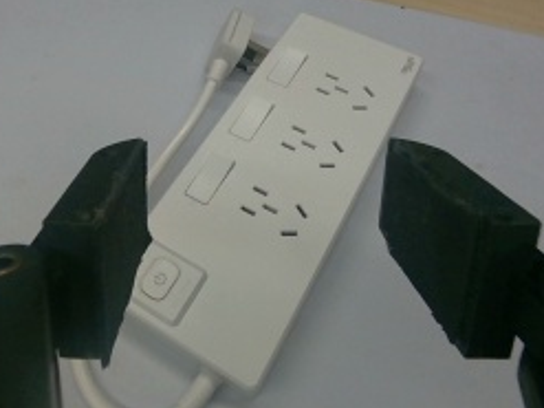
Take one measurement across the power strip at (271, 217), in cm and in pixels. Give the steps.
Real size ≈ 8.4 cm
Opposite edges: (181, 171), (328, 247)
Size in pixels = √((328 - 181)² + (247 - 171)²) = 165 px
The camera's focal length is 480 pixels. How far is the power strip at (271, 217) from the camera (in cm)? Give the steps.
Depth = focal length · real size / size in pixels = 480 · 8.4 / 165 = 24.4 cm
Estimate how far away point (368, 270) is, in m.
0.247
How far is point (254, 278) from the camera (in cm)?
22.2
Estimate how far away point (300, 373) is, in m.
0.222
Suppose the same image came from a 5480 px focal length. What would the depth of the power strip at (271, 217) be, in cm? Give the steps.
Depth = focal length · real size / size in pixels = 5480 · 8.4 / 165 = 279.0 cm
